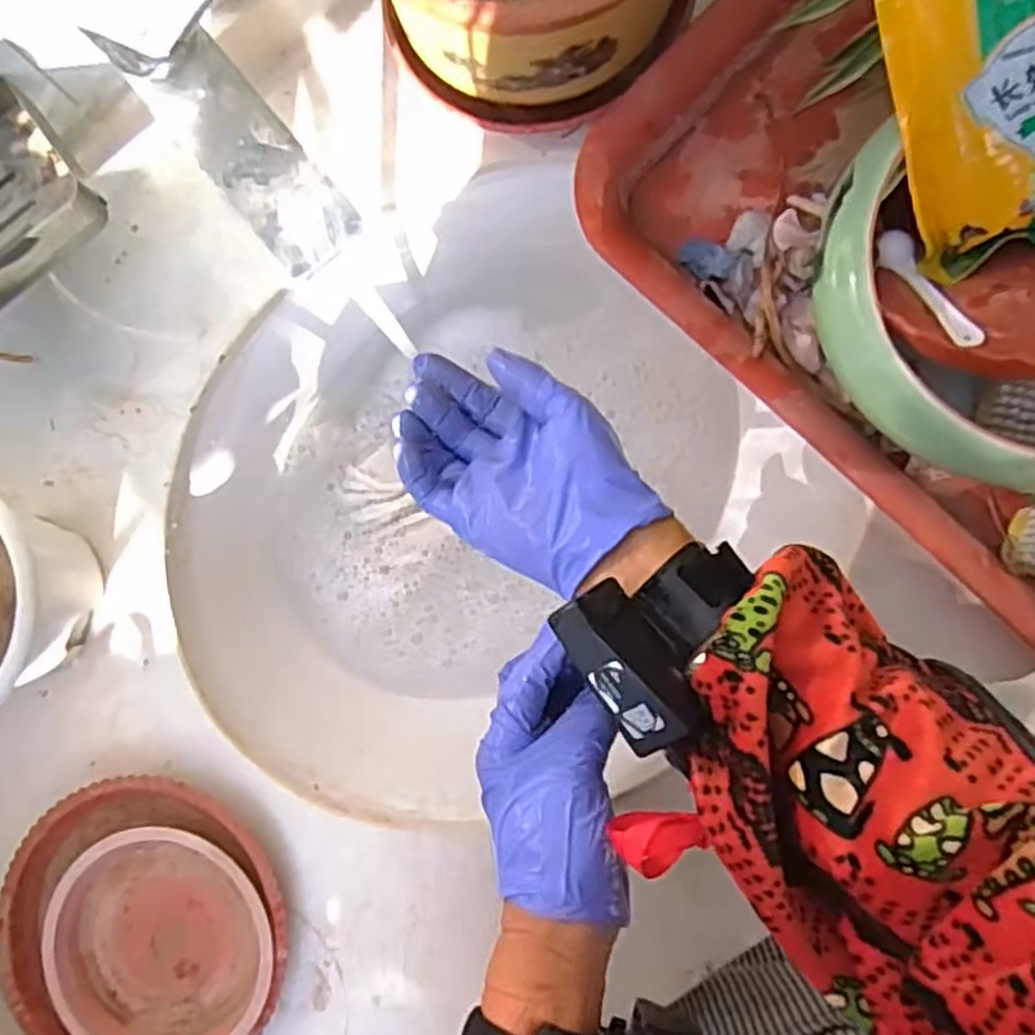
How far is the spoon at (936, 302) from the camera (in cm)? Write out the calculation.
Edges: (879, 235), (983, 342)
True span across the view ≈ 7.0 cm
Apparent span = √((983 − 879)² + (342 − 235)²) = 149 px
Focal length ≈ 800 px
Depth = focal length × true span / apparent span = 800 × 7.0 / 149 = 37.6 cm
